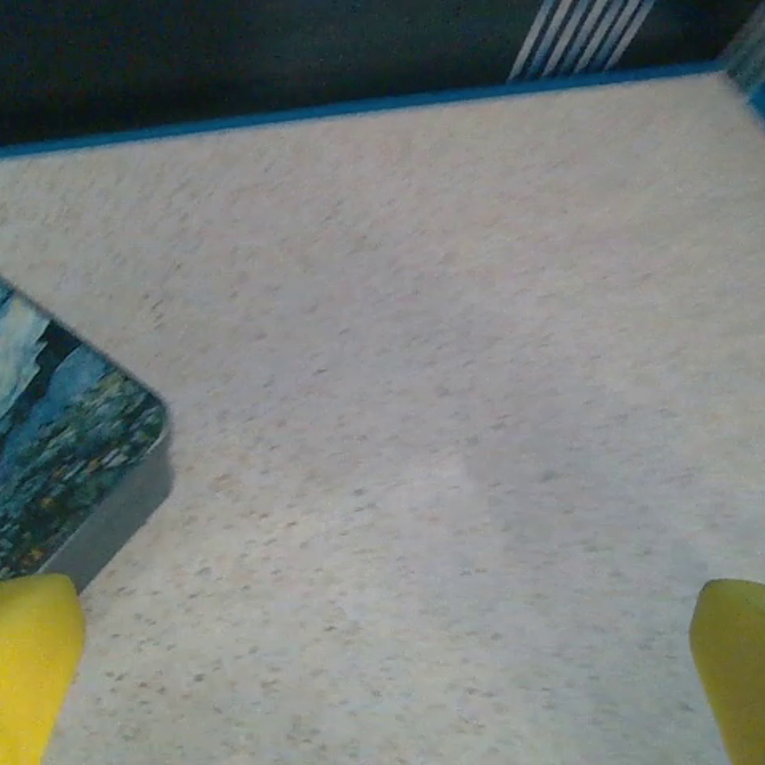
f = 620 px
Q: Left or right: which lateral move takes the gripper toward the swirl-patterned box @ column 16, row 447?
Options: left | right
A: left
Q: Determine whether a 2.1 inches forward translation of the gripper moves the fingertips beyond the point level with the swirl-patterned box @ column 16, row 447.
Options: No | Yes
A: No
